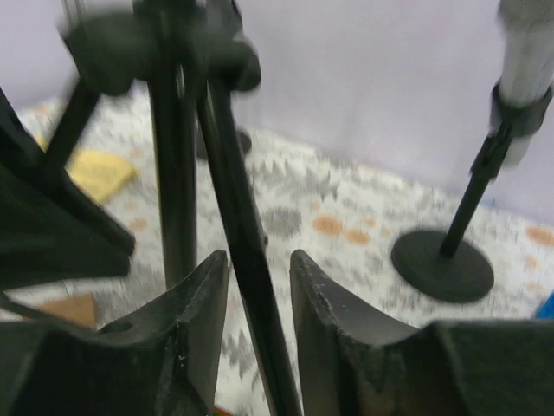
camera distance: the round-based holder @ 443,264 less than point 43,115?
yes
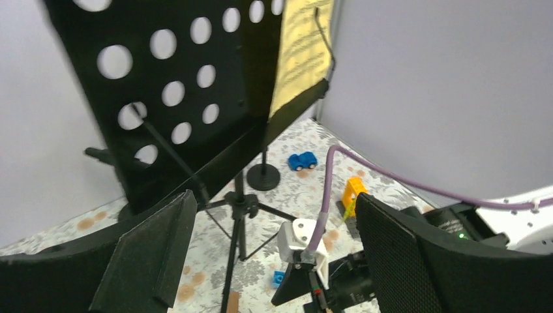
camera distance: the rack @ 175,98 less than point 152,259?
no
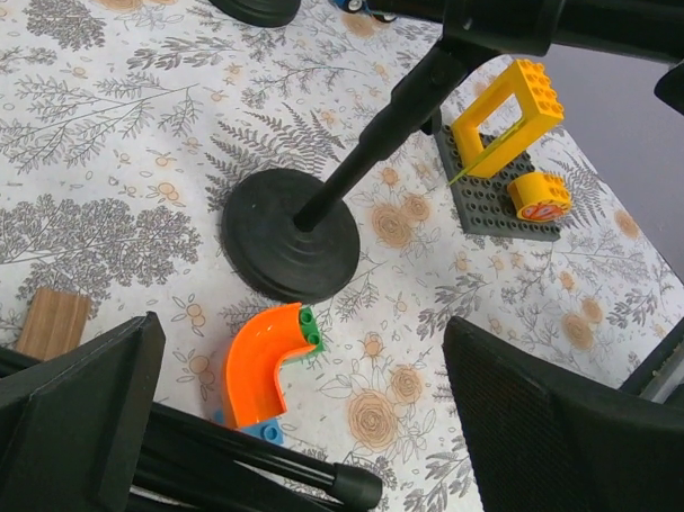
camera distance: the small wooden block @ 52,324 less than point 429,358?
yes
